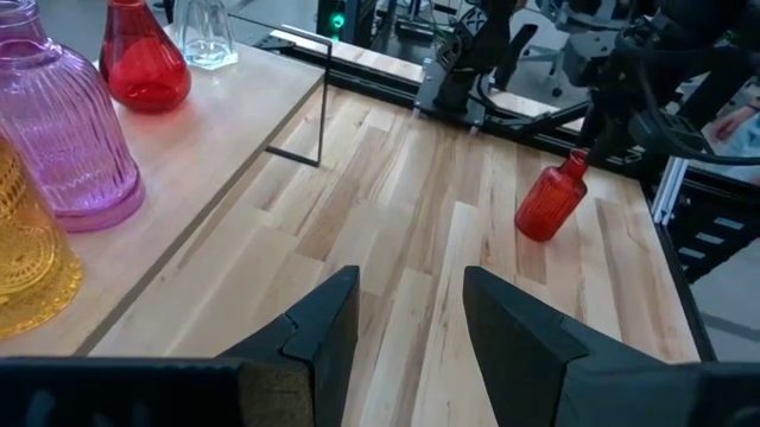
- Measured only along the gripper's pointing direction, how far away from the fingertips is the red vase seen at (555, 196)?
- 36.6 cm in the pointing direction.
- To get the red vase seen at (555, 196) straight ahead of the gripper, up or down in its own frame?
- Go down.
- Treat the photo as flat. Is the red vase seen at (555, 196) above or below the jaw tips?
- In the photo, the red vase seen at (555, 196) is above the jaw tips.
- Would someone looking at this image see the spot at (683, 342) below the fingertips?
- Yes.
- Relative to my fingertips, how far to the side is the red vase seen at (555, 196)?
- Probably 20.5 cm right.
